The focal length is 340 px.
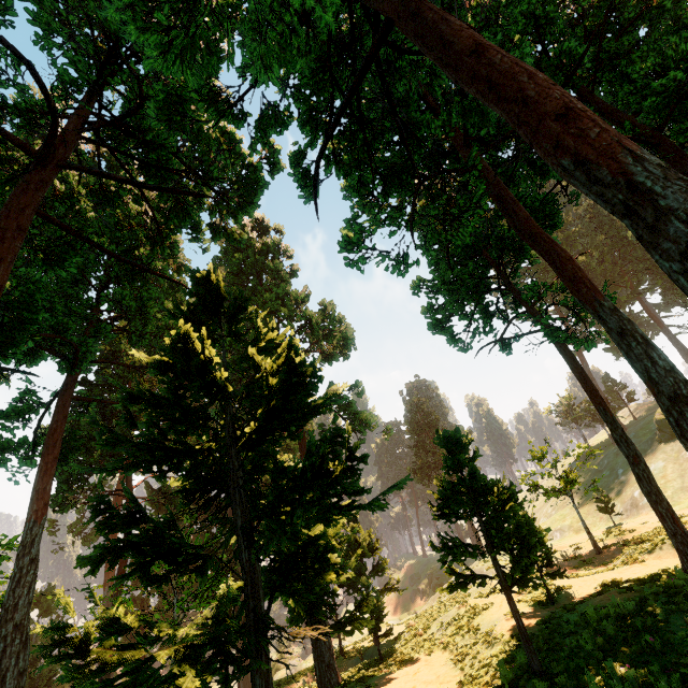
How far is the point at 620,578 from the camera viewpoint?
14.0 meters

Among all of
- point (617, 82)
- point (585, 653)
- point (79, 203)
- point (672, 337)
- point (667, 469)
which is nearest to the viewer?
point (585, 653)

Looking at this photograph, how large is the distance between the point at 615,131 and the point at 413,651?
2141cm

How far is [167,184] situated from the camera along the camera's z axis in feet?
46.6

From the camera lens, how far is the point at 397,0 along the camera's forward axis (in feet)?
15.9

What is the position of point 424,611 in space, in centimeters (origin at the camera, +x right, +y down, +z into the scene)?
(708, 2362, 3042)

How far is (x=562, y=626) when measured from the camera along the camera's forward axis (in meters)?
11.4

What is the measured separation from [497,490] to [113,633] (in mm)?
9339

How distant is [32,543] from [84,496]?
45220mm

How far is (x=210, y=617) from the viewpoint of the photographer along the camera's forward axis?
4328mm

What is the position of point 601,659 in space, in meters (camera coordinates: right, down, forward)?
(5.80, 7.11, 7.75)

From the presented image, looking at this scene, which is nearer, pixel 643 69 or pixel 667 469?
pixel 643 69

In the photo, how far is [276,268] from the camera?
70.3 feet

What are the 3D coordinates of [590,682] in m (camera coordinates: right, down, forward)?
(5.34, 7.32, 7.45)

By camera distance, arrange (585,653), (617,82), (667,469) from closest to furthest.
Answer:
(585,653) → (617,82) → (667,469)

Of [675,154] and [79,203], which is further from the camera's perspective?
[79,203]

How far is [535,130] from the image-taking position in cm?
331

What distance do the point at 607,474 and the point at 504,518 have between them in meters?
46.5

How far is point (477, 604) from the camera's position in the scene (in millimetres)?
16984

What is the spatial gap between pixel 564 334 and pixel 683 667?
31.3 ft

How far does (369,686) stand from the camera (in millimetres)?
13852

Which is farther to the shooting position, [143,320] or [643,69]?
[143,320]

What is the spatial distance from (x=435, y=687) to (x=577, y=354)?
64.2 m
